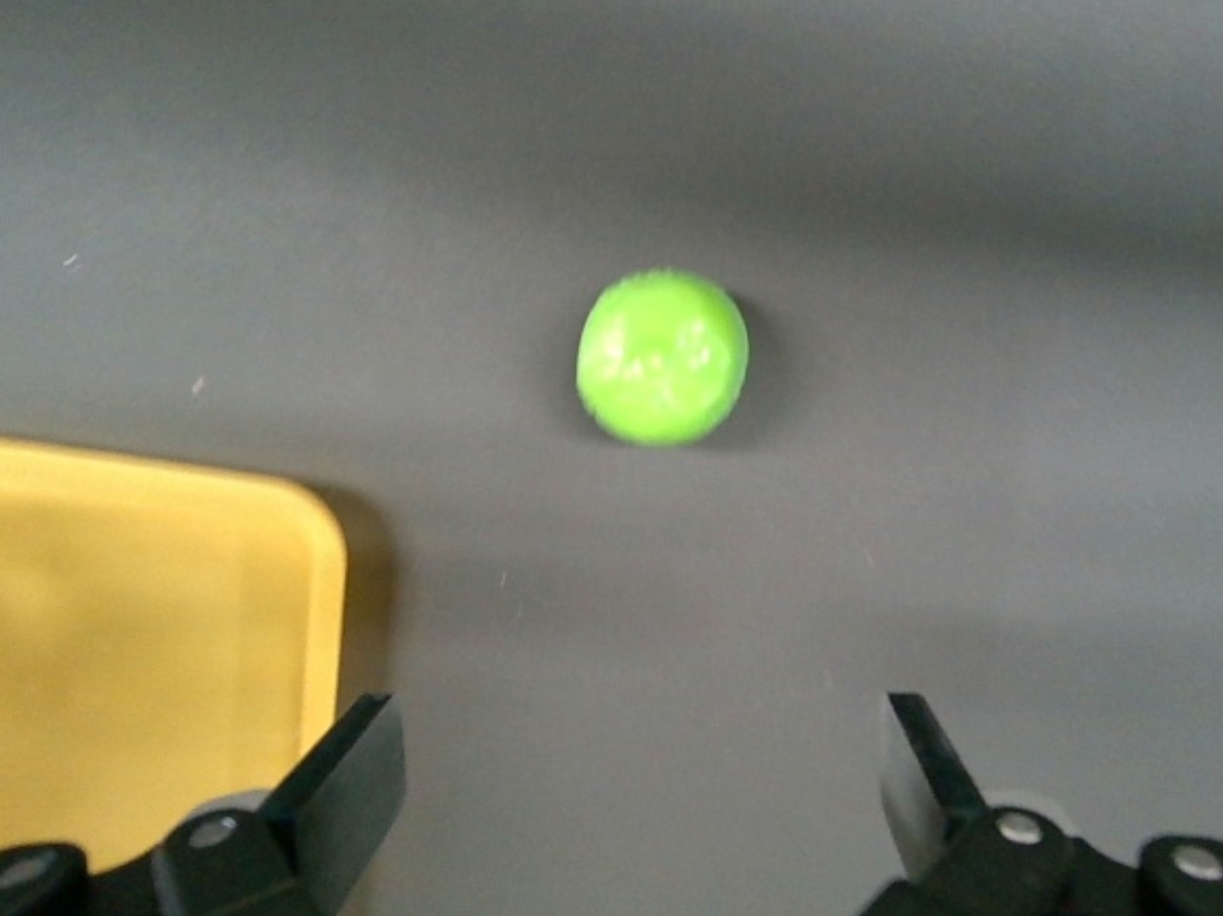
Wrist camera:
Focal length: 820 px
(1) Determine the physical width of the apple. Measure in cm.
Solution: 6.7
